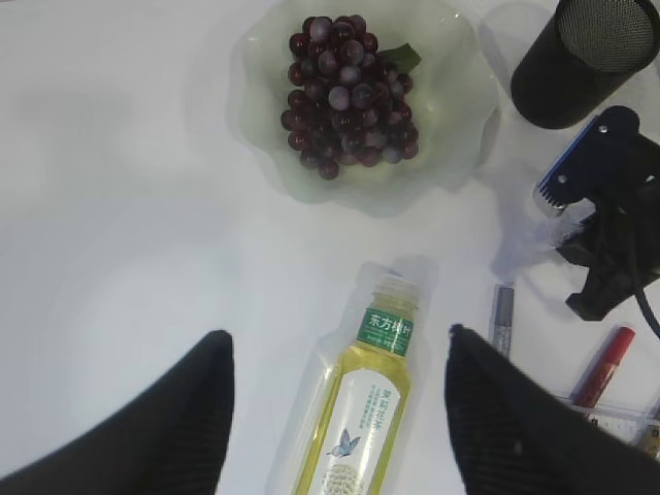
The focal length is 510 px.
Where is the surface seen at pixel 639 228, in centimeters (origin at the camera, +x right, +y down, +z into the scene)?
(18.3, -0.1, 30.4)

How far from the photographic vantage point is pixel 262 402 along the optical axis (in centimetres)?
42.7

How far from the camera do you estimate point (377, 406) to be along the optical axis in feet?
1.206

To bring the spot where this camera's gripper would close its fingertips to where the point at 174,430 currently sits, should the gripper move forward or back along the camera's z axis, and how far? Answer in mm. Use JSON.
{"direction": "back", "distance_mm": 39}

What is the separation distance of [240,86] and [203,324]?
22.6 centimetres

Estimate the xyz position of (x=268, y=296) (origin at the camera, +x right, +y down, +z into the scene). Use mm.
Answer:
(-55, 58, 445)

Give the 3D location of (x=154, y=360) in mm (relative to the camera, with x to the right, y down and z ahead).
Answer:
(-150, 110, 434)

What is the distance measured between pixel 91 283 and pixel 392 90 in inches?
12.16

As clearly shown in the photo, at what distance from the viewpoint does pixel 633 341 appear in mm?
440

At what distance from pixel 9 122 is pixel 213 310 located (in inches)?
10.42

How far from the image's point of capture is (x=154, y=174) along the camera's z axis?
469 mm

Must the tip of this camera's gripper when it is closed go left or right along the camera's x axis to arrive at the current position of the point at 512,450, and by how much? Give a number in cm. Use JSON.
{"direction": "right", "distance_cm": 2.6}

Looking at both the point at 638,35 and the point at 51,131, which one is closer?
the point at 638,35

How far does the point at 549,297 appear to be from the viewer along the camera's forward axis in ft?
1.469

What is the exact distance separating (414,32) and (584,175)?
221mm

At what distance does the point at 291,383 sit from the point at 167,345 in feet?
0.364

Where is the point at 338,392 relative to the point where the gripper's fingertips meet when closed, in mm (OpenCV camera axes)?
(4, 87, 253)

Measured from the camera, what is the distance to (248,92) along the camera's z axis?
0.432 meters

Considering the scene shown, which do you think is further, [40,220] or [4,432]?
[40,220]

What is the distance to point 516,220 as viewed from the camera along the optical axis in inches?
18.21

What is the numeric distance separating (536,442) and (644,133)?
50.2 centimetres

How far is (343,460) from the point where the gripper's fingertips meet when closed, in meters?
0.272

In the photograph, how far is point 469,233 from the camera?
45.9cm

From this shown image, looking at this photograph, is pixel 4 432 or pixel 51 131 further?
pixel 51 131

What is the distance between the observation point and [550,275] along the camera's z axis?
45.2 cm
